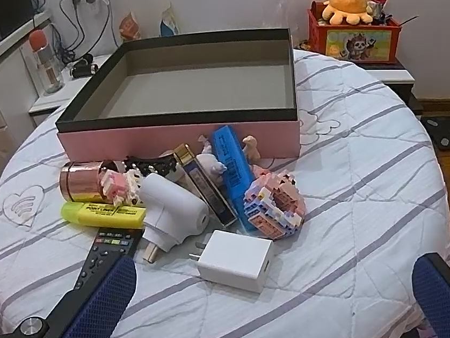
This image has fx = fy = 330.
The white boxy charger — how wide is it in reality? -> 5.3 centimeters
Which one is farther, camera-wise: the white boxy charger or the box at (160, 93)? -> the box
